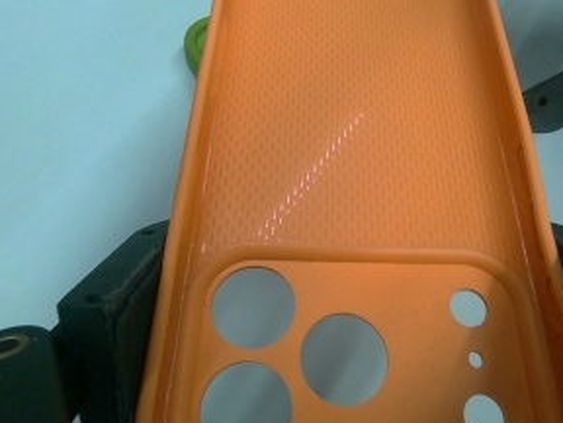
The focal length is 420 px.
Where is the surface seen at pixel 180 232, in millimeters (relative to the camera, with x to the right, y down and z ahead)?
(-18, 4, 77)

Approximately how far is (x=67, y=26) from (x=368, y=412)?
0.235 metres

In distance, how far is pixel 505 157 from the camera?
8.9 cm

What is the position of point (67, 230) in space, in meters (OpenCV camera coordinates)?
(-0.087, 0.008, 0.180)

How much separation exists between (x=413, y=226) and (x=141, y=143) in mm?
148

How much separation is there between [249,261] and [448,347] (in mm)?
39

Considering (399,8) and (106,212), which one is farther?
(106,212)

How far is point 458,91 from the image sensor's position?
3.87 inches

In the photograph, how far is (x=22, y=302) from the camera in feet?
0.554

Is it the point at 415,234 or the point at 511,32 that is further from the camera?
the point at 511,32

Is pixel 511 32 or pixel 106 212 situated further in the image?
pixel 511 32

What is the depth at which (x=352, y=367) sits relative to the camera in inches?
6.20

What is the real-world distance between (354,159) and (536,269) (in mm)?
41

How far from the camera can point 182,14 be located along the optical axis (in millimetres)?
227

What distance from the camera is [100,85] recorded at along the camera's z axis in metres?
0.209

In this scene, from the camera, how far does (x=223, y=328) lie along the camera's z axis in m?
0.164

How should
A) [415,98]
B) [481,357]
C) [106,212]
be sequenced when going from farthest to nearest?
1. [106,212]
2. [415,98]
3. [481,357]

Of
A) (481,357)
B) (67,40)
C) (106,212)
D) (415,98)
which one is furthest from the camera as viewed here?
(67,40)

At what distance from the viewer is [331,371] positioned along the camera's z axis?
0.515 feet

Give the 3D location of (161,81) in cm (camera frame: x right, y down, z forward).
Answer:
(-5.8, -6.3, 21.0)

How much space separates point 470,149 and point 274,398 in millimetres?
112

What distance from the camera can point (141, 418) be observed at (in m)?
0.062

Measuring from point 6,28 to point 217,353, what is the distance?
0.228 meters
